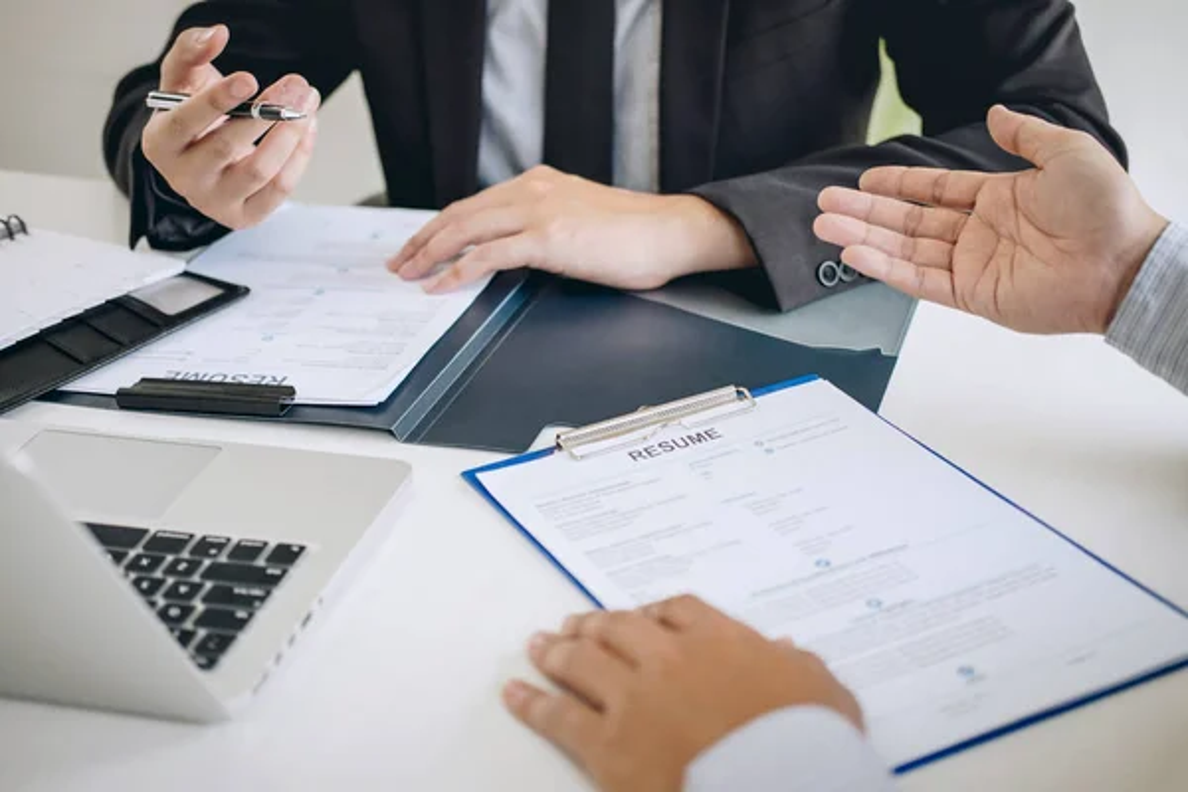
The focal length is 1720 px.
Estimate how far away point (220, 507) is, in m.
0.82
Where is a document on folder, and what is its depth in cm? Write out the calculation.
Position in the image: (305, 313)
Opposite edges: (68, 389), (484, 282)
Apparent size = sqrt((484 - 68)^2 + (389 - 282)^2) = 430 px
Actual size ≈ 25.3 cm
Depth = focal length * actual size / apparent size = 1720 * 25.3 / 430 = 101.2 cm
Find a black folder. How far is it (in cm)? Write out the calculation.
Position in the image: (557, 367)
Opposite edges: (52, 396), (884, 355)
Apparent size = sqrt((884 - 52)^2 + (396 - 355)^2) = 833 px
Actual size ≈ 46.5 cm
Depth = focal length * actual size / apparent size = 1720 * 46.5 / 833 = 96.0 cm
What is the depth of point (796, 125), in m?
1.28
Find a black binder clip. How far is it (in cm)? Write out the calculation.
Position in the image: (208, 398)
Opposite edges: (115, 395), (292, 400)
Apparent size = sqrt((292 - 115)^2 + (400 - 395)^2) = 177 px
Actual size ≈ 9.5 cm
Depth = focal length * actual size / apparent size = 1720 * 9.5 / 177 = 92.3 cm
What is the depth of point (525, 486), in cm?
85.0
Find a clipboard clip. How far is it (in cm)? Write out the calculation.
Position in the image: (654, 422)
Opposite edges: (557, 448), (753, 396)
Apparent size = sqrt((753 - 557)^2 + (448 - 396)^2) = 203 px
Actual size ≈ 10.4 cm
Depth = focal length * actual size / apparent size = 1720 * 10.4 / 203 = 88.1 cm
